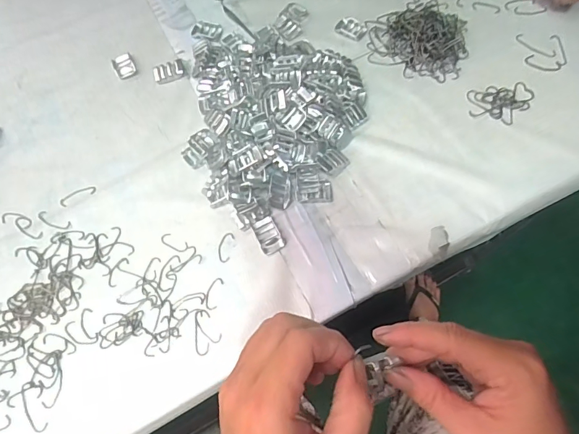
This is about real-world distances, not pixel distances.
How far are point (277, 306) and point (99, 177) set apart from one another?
255mm

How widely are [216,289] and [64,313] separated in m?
0.156

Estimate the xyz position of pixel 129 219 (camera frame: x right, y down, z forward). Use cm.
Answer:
(-17.5, 0.3, 46.0)

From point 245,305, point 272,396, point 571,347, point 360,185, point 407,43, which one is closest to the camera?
point 272,396

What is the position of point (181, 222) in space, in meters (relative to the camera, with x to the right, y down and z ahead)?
(-0.117, 0.006, 0.455)

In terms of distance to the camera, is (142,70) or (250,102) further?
(142,70)

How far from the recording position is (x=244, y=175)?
444mm

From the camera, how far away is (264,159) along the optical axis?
0.444 metres

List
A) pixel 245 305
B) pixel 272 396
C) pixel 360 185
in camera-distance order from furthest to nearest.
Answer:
1. pixel 360 185
2. pixel 245 305
3. pixel 272 396

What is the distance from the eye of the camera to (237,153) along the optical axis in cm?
45.4

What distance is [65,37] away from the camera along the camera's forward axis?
57.0 cm

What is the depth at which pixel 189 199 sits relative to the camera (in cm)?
46.3

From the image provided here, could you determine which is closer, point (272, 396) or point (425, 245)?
point (272, 396)

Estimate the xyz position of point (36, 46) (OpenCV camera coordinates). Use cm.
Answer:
(-34.1, -23.0, 56.6)

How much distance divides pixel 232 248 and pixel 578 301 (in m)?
1.125

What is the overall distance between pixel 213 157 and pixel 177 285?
0.468 ft

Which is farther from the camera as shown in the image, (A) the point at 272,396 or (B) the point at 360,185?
(B) the point at 360,185

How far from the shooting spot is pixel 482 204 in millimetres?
445

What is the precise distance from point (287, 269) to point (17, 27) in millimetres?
514

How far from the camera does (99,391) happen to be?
15.52 inches

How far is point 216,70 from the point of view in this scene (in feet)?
1.706

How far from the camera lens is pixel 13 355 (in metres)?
0.411

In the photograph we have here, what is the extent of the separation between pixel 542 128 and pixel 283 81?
295 millimetres
